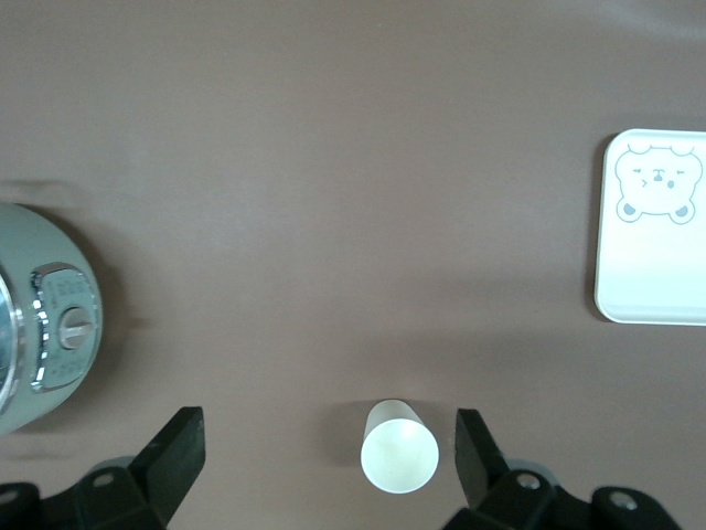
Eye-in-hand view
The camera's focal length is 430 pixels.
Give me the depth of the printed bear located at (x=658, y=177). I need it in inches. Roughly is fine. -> 19 inches
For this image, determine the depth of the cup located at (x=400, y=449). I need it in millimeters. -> 414 millimeters
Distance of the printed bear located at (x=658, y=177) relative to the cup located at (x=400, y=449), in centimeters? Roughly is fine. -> 42 centimeters
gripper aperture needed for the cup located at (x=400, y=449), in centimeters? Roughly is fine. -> 7 centimeters
